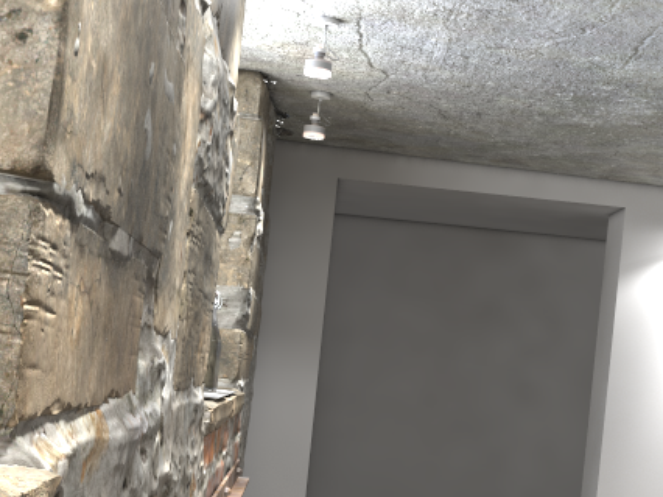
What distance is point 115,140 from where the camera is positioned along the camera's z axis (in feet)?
4.38

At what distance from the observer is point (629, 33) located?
3707 millimetres

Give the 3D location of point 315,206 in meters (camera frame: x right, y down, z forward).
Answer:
(-0.07, -0.18, 6.11)

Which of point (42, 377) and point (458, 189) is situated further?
point (458, 189)

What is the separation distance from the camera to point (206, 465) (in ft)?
10.0

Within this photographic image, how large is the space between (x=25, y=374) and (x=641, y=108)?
12.5 ft

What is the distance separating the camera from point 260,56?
4.54 metres

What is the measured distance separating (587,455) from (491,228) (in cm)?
161

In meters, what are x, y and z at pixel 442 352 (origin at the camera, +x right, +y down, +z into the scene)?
(0.60, 0.56, 7.43)

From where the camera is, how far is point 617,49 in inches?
153

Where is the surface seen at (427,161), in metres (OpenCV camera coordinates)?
(0.43, -0.38, 6.14)

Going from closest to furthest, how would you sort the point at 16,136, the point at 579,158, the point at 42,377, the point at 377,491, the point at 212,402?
the point at 16,136 → the point at 42,377 → the point at 212,402 → the point at 579,158 → the point at 377,491

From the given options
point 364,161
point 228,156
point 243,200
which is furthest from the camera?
point 364,161

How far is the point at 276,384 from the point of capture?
604cm

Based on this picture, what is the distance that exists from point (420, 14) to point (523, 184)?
2.45 m

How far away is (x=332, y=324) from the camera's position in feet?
24.4

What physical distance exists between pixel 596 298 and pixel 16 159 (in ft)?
21.9

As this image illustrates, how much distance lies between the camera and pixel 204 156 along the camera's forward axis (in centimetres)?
231

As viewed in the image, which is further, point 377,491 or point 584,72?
point 377,491

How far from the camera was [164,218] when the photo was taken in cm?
181

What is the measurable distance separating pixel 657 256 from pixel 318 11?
277 cm

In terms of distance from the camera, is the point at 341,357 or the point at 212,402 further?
the point at 341,357

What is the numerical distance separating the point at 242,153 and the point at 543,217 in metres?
2.45
